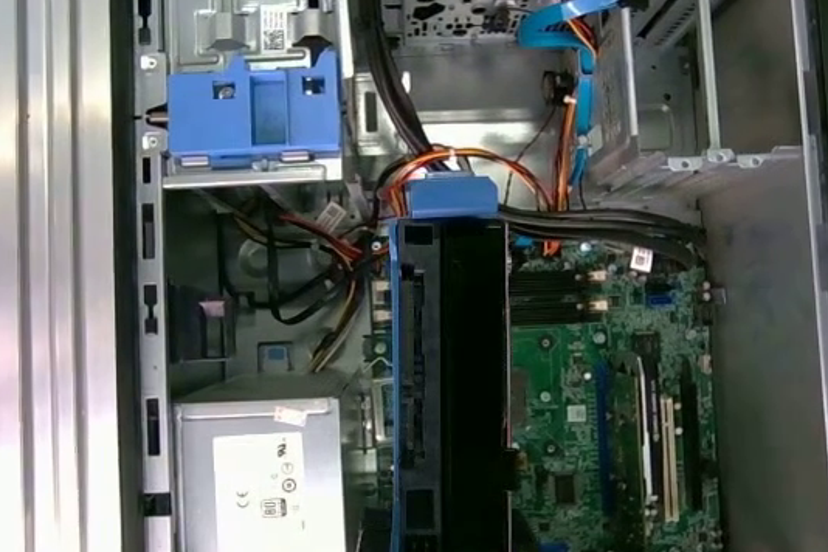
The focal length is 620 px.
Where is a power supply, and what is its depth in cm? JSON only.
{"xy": [261, 483], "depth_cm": 29.3}
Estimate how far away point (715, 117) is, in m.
0.309
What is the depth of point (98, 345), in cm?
45.0
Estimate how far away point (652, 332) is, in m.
0.439
